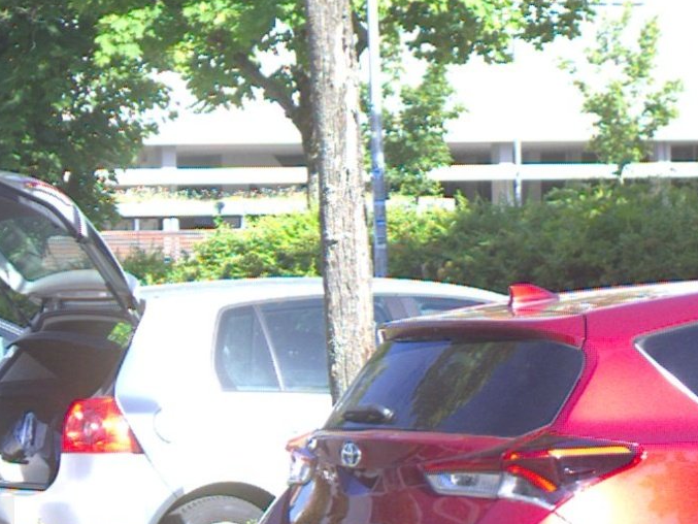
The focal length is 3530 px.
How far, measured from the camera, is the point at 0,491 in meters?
14.4

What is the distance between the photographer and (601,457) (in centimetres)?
990

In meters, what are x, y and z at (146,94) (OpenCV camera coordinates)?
(-2.37, -1.95, 41.45)

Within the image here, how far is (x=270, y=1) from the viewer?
33412 millimetres

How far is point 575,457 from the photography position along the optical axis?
9902mm

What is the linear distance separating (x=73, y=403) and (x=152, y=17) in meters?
19.5

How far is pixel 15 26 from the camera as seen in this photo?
40.4 m

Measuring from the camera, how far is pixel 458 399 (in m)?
10.5

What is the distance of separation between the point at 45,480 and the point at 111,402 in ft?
2.47

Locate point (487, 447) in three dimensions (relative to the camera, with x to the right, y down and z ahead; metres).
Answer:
(0.39, 0.52, 10.08)

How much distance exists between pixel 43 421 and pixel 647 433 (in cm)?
584

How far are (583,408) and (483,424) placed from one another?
0.32 meters

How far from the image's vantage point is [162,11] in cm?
3476

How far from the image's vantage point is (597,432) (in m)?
9.94

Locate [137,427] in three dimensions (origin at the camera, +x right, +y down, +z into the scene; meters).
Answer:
(-0.86, 0.67, 14.34)

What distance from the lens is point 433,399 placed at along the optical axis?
10.5 meters
